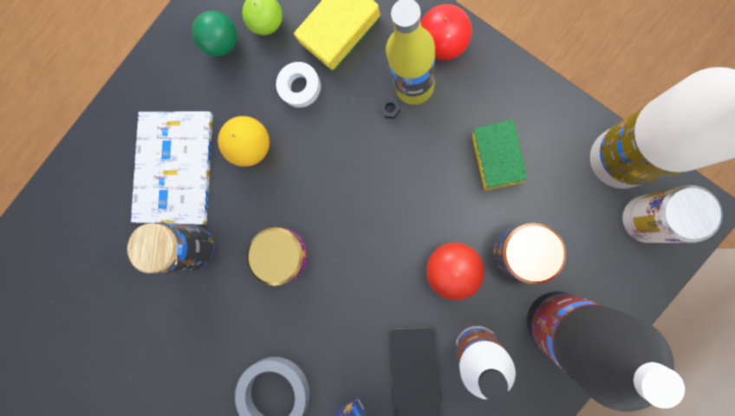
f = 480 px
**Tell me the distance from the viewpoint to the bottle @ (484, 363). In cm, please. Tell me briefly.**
Approximately 53.2 centimetres.

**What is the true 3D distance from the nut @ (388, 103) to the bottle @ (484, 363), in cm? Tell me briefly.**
39.4 centimetres or so.

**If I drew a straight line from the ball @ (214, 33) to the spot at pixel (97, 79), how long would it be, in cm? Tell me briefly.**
It's about 141.6 centimetres.

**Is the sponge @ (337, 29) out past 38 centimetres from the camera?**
Yes

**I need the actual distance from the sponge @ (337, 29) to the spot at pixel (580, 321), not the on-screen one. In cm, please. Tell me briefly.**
Roughly 51.6 centimetres.

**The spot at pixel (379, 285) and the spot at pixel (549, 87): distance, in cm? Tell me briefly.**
Best guess: 38.5 centimetres.

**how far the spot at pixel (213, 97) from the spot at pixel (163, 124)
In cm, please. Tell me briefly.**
Straight line: 9.1 centimetres.

